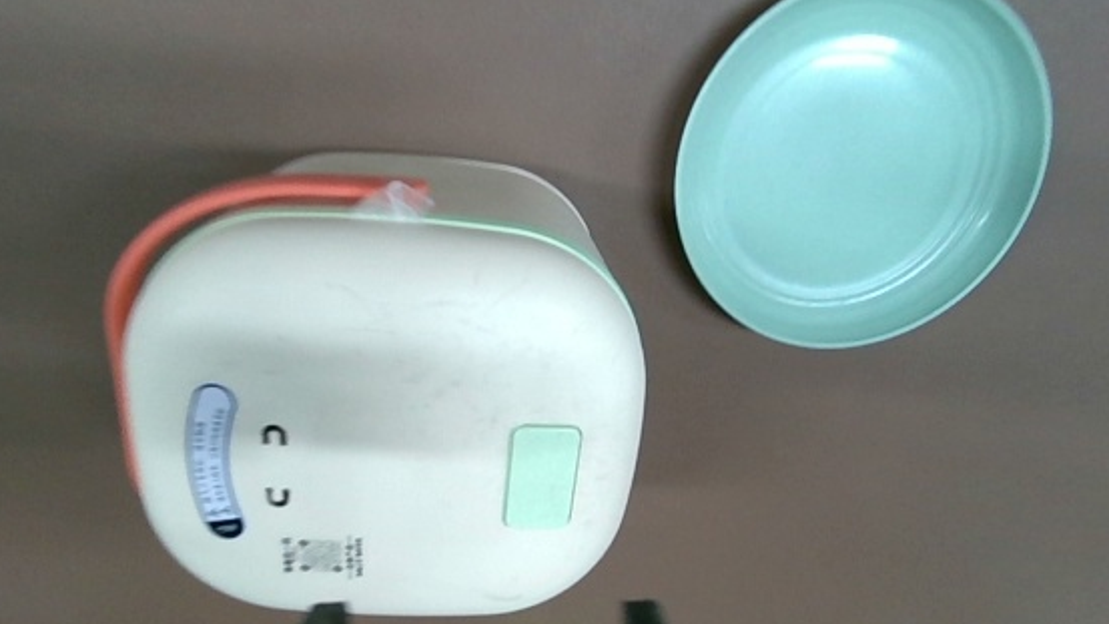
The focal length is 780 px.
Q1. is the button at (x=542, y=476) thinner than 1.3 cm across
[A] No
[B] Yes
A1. [A] No

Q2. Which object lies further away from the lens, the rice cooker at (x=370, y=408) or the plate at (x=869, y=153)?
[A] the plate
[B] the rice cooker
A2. [A] the plate

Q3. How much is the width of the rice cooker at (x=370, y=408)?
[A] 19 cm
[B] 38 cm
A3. [A] 19 cm

